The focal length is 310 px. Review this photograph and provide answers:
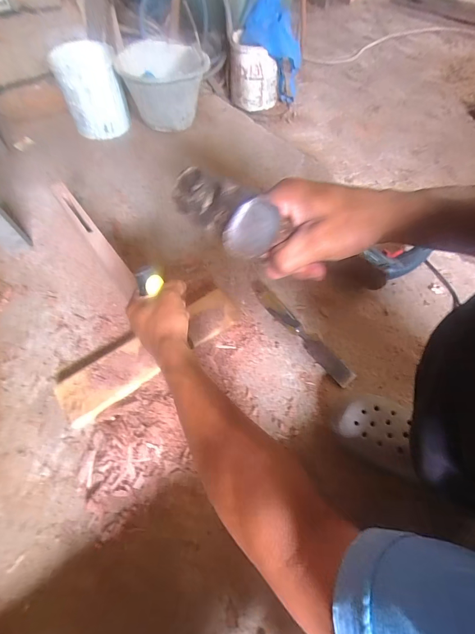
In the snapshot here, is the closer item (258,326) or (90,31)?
(258,326)

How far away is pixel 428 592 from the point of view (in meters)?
0.14

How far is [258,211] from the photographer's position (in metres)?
0.18

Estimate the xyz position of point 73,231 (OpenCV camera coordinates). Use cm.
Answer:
(-40.7, -21.1, 78.1)

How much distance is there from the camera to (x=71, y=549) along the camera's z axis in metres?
0.47

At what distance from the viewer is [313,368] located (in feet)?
2.00

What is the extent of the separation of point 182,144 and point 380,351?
829 millimetres

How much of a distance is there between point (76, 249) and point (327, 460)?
2.336ft

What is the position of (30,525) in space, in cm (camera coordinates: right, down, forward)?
(-31.8, 31.9, 48.2)

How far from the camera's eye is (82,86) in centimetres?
88.7

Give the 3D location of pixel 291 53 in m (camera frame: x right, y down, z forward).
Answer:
(0.175, -0.861, 1.026)

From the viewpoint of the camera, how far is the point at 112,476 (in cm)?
51.0

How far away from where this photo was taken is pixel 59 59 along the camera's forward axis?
0.87 meters

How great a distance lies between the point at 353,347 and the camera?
0.64 metres

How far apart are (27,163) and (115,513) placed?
3.432 feet

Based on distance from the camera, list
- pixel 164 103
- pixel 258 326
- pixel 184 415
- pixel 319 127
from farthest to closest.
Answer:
pixel 319 127 > pixel 164 103 > pixel 258 326 > pixel 184 415

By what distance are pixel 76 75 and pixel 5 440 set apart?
0.97 metres

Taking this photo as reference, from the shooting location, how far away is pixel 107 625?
0.42 metres

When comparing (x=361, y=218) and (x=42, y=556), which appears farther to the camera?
(x=42, y=556)

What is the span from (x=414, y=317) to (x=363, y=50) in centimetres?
148.6

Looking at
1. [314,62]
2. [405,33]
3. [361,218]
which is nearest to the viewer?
[361,218]

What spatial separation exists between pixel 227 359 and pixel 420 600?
486 mm
